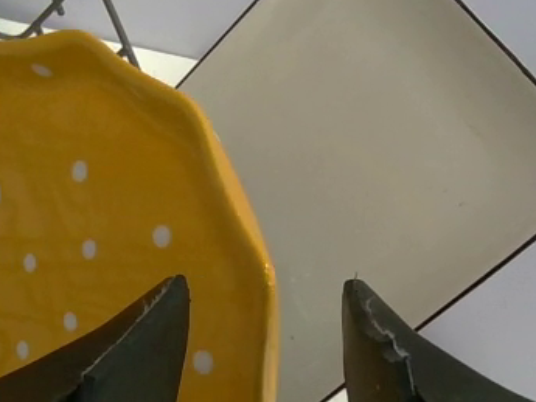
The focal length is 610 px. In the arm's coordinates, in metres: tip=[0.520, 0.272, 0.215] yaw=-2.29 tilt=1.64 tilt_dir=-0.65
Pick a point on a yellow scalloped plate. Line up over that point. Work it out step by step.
Yellow scalloped plate: pixel (55, 180)
Where the gripper would land: (259, 293)
Gap right in the picture ≈ -0.042 m
Gap up in the picture ≈ 0.044 m
Picture right, in the arm's axes = (cos(yaw), sin(yaw)) = (cos(-2.29), sin(-2.29)) = (-0.659, -0.752)
Picture up, in the arm's axes = (-sin(yaw), cos(yaw)) = (0.752, -0.659)
Move = gap right · picture right + gap up · picture up = -0.042 · (-0.659, -0.752) + 0.044 · (0.752, -0.659) = (0.061, 0.003) m
Goal = tip + move = (0.520, 0.272) + (0.061, 0.003) = (0.581, 0.275) m
Length of the move = √(0.061² + 0.003²) = 0.061 m
Lined up before moving (within 0.02 m)? 0.061 ≥ 0.02, so no
